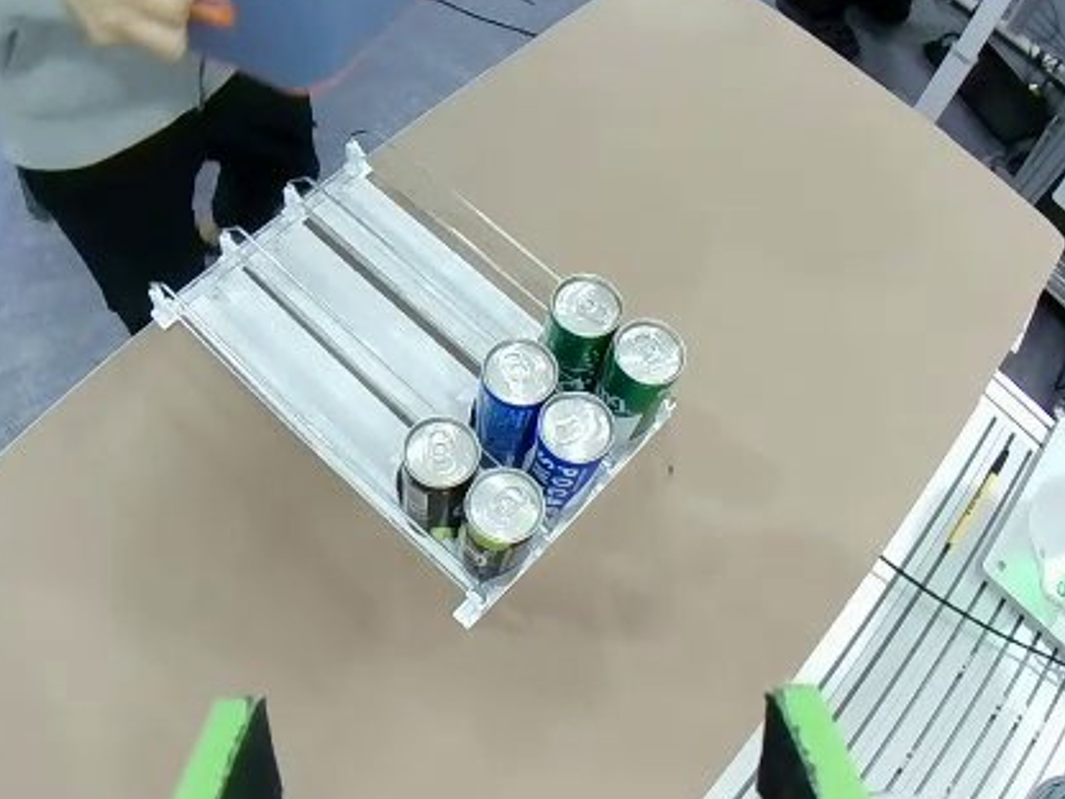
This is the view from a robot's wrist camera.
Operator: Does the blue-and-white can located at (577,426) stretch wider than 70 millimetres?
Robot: No
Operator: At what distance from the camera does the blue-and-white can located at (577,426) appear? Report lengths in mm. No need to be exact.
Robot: 602
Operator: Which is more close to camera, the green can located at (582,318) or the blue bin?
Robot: blue bin
